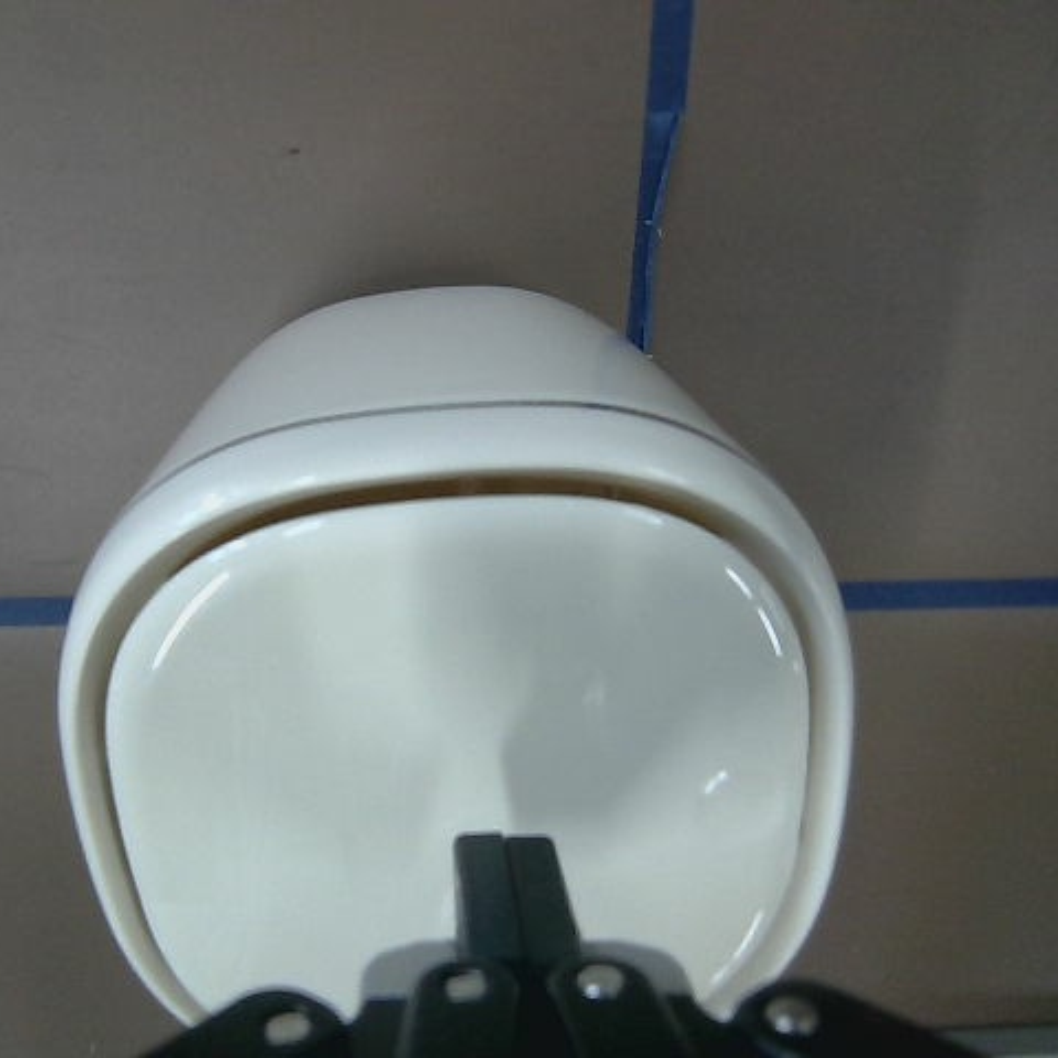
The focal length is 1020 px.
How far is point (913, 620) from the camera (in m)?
0.307
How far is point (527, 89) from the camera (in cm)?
24.6
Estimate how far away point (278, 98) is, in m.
0.246
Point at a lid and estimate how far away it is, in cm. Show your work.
Position in the image: (362, 684)
Edge pixels: (107, 761), (808, 740)
Apparent size = sqrt((808 - 107)^2 + (761 - 740)^2) = 701 px
Real size ≈ 11.0 cm
Depth = focal length * real size / apparent size = 1020 * 11.0 / 701 = 16.0 cm
